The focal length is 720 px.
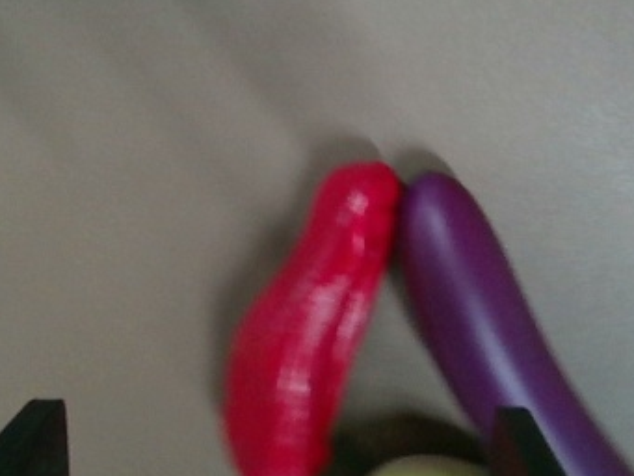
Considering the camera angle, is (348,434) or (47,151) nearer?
(47,151)

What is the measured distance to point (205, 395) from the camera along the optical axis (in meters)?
0.303

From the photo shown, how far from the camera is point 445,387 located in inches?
11.56

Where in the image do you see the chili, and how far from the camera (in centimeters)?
(309,318), 24.9 centimeters

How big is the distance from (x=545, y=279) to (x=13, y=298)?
20.9 centimetres

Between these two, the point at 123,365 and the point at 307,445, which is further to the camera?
the point at 123,365

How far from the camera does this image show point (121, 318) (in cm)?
29.2

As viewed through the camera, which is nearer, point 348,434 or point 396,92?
point 396,92

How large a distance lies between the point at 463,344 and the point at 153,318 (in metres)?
0.123

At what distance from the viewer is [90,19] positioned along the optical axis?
0.813 feet

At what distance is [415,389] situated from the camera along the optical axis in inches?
11.62

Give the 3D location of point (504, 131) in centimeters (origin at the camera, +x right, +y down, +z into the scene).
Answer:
(6.6, -3.8, 25.1)

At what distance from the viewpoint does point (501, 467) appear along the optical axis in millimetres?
145

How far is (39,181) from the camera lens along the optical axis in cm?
27.3

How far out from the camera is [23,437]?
13.6 centimetres

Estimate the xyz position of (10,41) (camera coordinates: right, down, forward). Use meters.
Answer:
(-0.110, -0.070, 0.253)

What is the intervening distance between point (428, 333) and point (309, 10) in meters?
0.119

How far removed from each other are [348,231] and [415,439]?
111 millimetres
